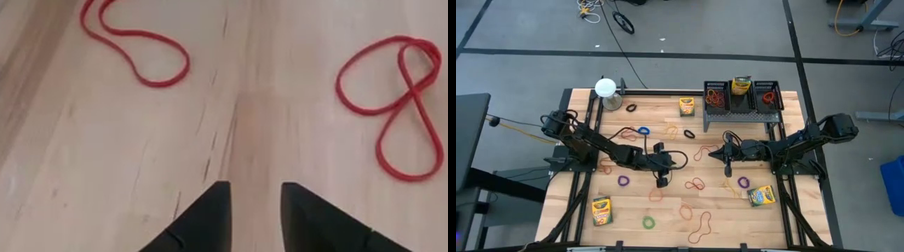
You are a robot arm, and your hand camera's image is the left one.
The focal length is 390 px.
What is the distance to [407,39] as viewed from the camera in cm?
22.2

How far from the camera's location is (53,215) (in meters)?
0.18

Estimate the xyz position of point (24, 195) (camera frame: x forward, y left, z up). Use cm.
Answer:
(18.4, 9.4, -3.3)

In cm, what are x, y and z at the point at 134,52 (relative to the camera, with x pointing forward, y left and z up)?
(22.8, 5.2, 4.2)

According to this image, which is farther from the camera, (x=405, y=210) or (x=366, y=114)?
(x=366, y=114)

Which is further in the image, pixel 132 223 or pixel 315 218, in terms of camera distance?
pixel 132 223

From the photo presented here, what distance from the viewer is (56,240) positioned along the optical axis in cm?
17.2

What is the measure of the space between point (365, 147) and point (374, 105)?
25 millimetres

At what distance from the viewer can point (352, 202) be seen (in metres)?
0.17

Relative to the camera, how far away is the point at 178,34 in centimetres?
23.4

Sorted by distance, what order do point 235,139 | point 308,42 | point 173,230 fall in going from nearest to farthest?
point 173,230, point 235,139, point 308,42

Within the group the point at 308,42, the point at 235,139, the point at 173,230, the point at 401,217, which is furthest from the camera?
the point at 308,42

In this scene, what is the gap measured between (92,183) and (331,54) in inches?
5.67

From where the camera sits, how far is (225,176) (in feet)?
0.60

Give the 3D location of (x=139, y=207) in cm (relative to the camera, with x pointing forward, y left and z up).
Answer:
(17.8, 3.8, -3.7)

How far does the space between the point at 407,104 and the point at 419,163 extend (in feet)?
0.11

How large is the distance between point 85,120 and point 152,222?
0.07 meters

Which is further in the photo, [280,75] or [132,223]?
[280,75]

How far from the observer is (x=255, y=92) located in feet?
0.69

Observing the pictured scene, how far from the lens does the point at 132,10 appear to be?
0.808 feet

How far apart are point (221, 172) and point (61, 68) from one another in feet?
0.37

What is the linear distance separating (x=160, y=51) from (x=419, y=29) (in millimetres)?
150

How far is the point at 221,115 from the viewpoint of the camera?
202mm
